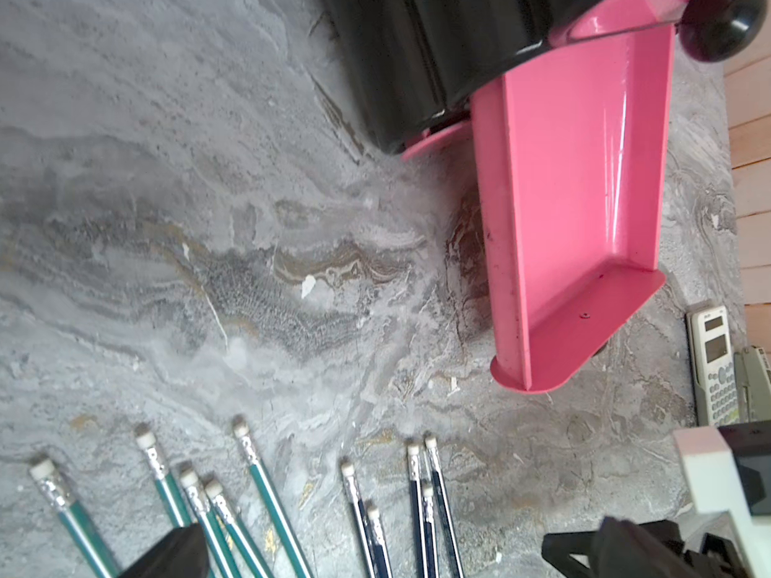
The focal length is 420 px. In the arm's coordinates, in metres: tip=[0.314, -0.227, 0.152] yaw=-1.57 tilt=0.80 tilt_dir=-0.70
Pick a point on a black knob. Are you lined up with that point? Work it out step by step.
Black knob: pixel (723, 17)
Where the gripper would land, going straight down: (253, 436)
Offset right in the picture ≈ 0.144 m
Offset up in the picture ≈ 0.167 m
Picture right, in the arm's axes = (cos(yaw), sin(yaw)) = (cos(-1.57), sin(-1.57)) = (0.001, -1.000)
Picture up, in the arm's axes = (-sin(yaw), cos(yaw)) = (1.000, 0.001)
Move = offset right × picture right + offset up × picture up = 0.144 × (0.001, -1.000) + 0.167 × (1.000, 0.001) = (0.167, -0.144) m
New position = tip + move = (0.314, -0.227) + (0.167, -0.144) = (0.481, -0.371) m
Length of the move = √(0.167² + (-0.144)²) = 0.221 m
Lined up (within 0.02 m)? 0.221 ≥ 0.02, so no
